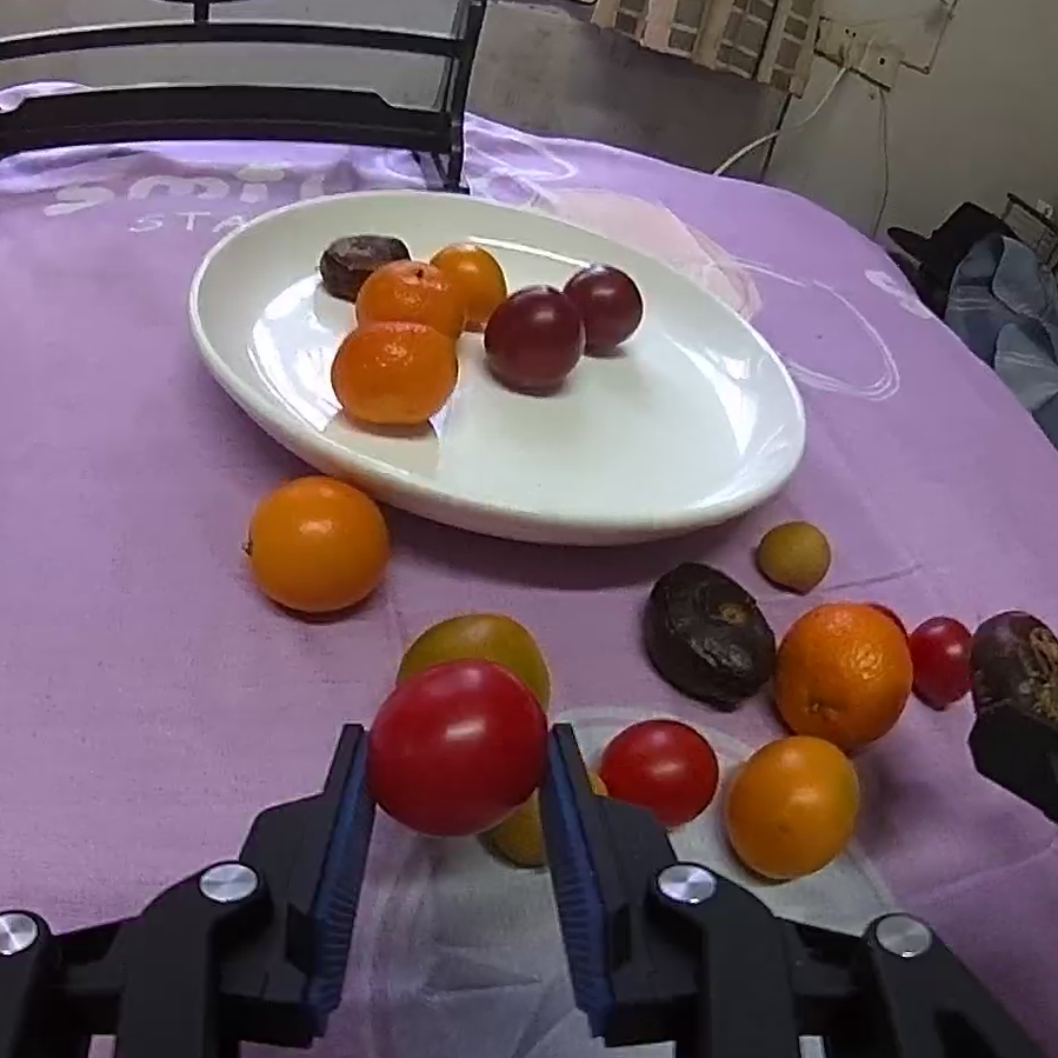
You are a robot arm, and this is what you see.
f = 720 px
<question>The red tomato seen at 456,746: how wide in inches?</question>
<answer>1 inch</answer>
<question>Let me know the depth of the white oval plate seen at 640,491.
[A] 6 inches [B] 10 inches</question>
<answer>B</answer>
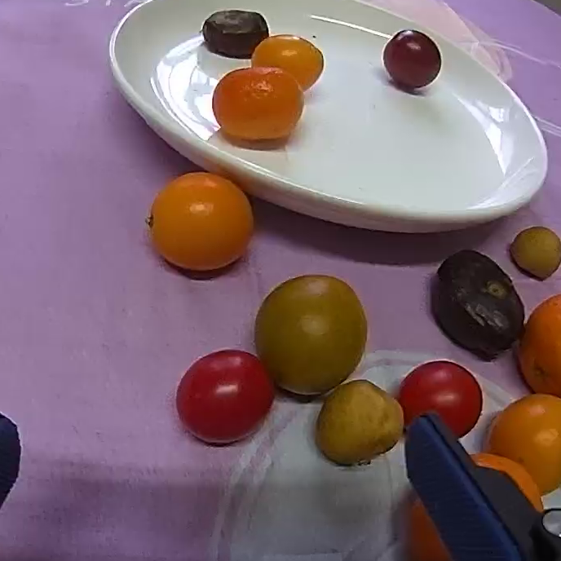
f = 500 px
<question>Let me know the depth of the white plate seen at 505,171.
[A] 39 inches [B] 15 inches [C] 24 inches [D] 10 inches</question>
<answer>D</answer>
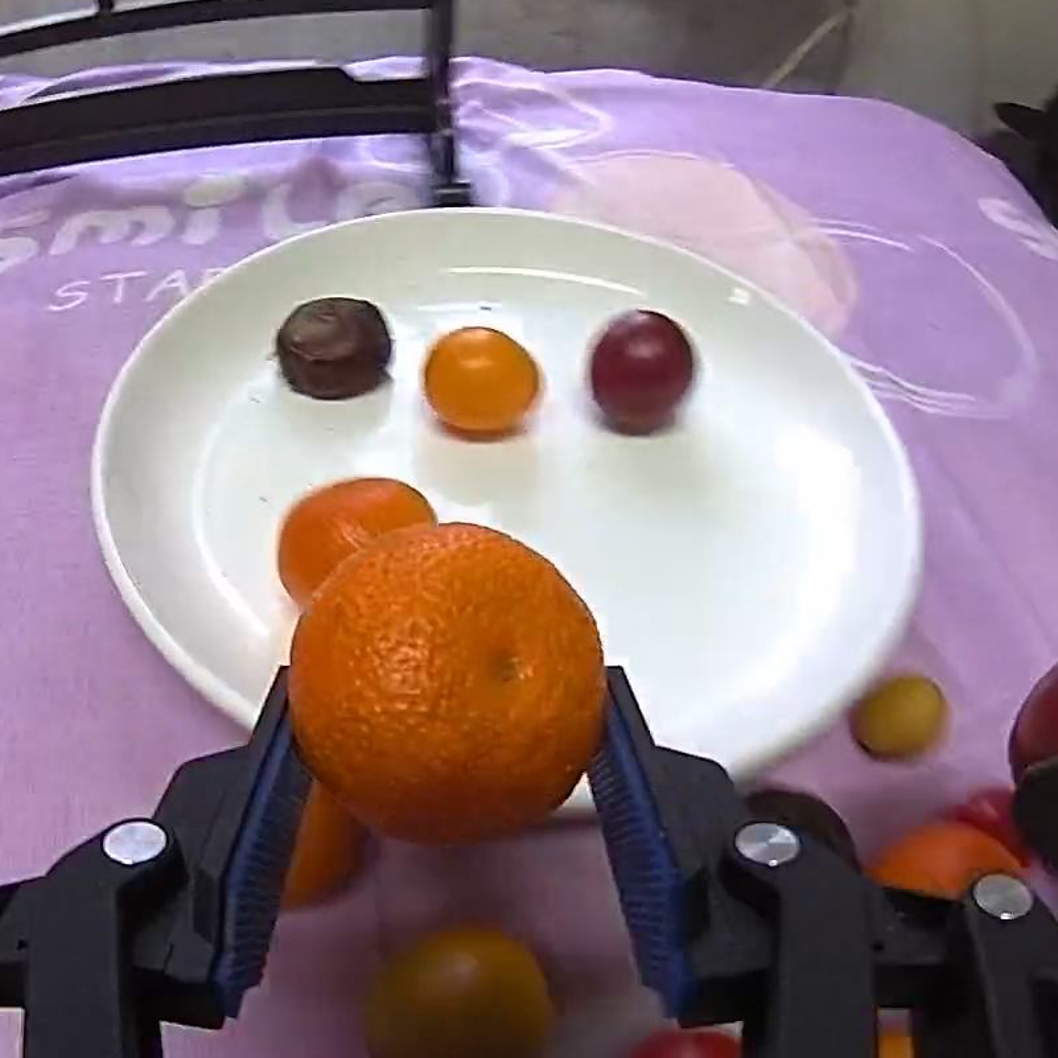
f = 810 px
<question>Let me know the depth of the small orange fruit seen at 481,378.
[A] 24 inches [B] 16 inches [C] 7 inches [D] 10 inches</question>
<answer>D</answer>
